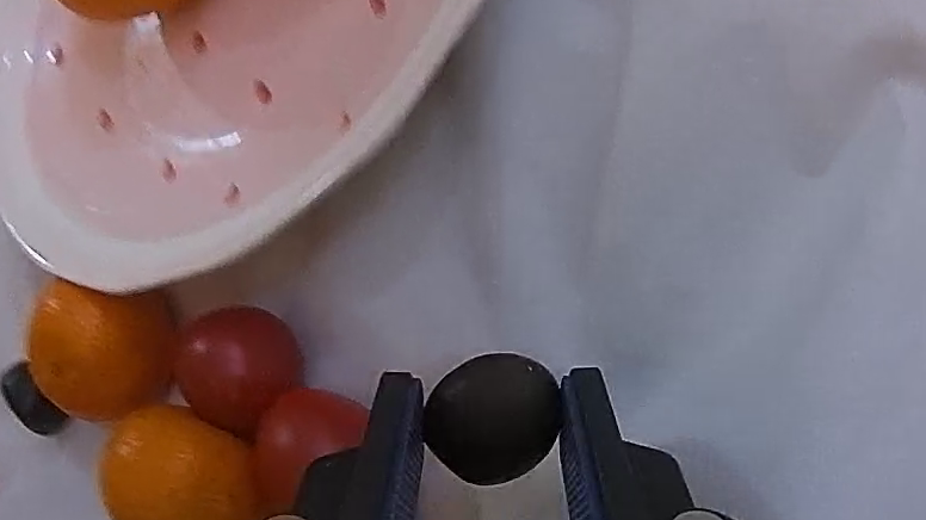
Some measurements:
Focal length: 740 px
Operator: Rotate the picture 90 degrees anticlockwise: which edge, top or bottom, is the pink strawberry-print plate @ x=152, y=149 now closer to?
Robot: bottom
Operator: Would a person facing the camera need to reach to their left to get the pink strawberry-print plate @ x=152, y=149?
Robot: no
